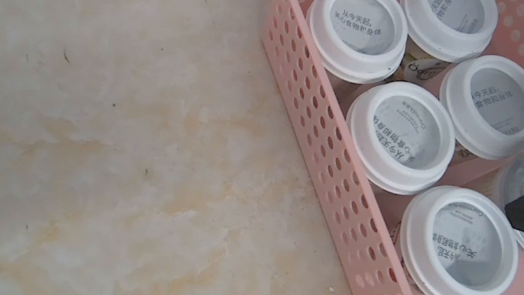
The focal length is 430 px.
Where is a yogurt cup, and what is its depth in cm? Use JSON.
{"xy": [449, 0], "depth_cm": 31.7}
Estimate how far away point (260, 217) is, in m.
0.317
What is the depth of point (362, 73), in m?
0.290
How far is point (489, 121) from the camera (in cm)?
28.8
